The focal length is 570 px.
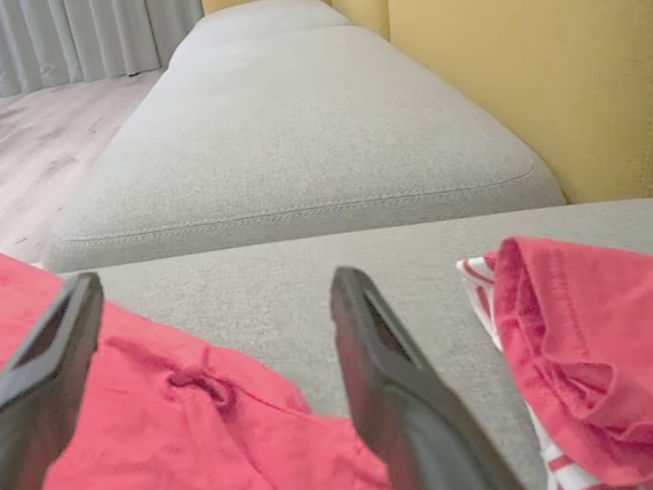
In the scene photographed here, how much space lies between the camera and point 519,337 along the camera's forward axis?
0.836 ft

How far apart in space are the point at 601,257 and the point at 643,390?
7.9 centimetres

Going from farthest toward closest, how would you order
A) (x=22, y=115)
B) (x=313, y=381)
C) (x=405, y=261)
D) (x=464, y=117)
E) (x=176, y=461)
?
(x=22, y=115)
(x=464, y=117)
(x=405, y=261)
(x=313, y=381)
(x=176, y=461)

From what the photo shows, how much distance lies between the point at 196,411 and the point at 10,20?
394.0 centimetres

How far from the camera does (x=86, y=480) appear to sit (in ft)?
0.638

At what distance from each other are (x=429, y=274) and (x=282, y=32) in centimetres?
134.5

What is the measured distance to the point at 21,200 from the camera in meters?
1.640

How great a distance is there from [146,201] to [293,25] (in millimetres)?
1226

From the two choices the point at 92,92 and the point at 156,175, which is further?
the point at 92,92

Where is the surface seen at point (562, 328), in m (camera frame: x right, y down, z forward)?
(0.088, 0.032, 0.238)

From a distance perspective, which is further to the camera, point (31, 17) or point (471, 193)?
point (31, 17)

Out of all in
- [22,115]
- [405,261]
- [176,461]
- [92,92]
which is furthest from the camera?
[92,92]

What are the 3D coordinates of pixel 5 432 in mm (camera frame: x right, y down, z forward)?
(-42, 25, 67)

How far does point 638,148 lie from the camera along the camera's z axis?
1.839 ft

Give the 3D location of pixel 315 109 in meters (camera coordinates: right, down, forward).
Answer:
(-0.017, -0.176, 0.744)

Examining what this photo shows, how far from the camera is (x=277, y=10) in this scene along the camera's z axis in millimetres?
2047

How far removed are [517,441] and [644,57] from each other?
415 mm

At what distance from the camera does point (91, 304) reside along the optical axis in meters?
0.095

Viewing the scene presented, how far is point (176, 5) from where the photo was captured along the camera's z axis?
3.392 m

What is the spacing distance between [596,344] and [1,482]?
220 mm

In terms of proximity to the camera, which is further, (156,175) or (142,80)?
(142,80)

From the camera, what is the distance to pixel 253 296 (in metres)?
0.344

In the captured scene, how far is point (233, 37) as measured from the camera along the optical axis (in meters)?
1.629
